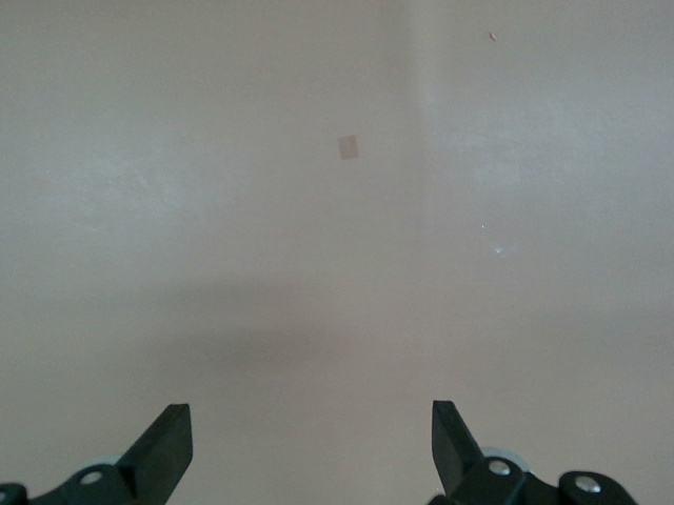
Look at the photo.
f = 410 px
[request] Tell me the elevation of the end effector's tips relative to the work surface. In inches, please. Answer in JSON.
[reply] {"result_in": 15.9}
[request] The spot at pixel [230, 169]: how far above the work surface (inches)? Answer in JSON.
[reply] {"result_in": 0.0}
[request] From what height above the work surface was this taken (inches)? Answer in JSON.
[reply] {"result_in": 22.0}
